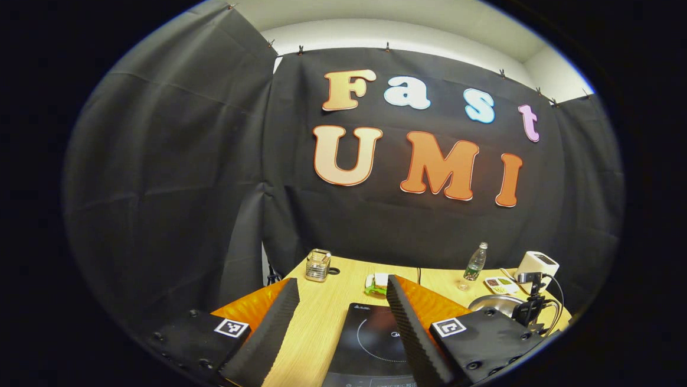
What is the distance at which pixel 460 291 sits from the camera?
21.91 inches

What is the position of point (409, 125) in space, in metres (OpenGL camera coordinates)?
(0.319, 0.374, -0.823)

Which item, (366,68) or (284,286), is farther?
(366,68)

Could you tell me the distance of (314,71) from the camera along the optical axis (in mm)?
909

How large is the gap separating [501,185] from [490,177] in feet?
0.294

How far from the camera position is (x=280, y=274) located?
1061 millimetres

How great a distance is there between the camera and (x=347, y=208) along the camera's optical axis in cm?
93.3

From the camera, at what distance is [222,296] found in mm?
567

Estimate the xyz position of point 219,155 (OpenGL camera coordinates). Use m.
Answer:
(-0.497, 0.178, -0.627)

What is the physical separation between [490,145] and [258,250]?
131.2 centimetres

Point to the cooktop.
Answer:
(370, 349)

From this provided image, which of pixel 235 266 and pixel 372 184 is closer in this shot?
pixel 235 266

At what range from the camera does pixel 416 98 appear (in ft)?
2.622

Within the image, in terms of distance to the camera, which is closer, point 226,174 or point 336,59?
point 226,174

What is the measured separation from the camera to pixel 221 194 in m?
0.644

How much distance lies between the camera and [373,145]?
34.44 inches

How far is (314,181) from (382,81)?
72.0cm

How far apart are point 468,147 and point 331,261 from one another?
0.891 m
